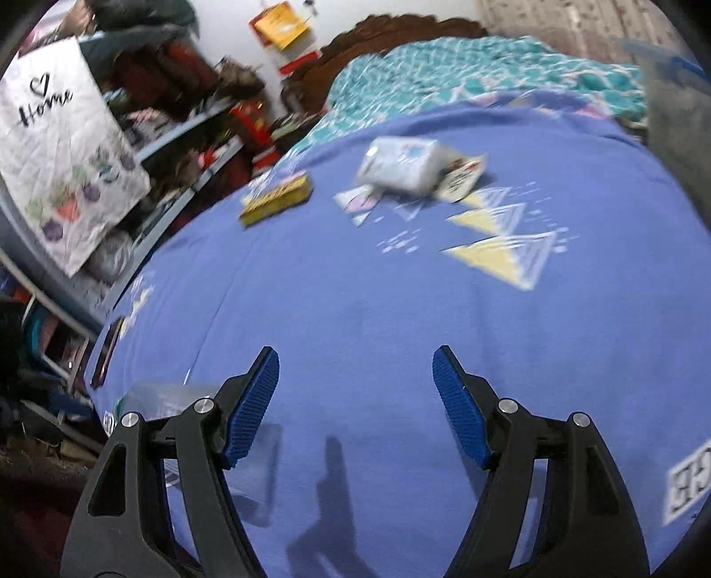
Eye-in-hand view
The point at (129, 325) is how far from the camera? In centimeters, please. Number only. 39.1
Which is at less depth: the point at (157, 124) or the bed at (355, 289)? bed at (355, 289)
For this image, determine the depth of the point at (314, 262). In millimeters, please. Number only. 265
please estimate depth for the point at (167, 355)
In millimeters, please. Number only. 267
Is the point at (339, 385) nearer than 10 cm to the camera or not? no
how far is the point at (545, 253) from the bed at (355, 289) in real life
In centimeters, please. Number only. 14.9
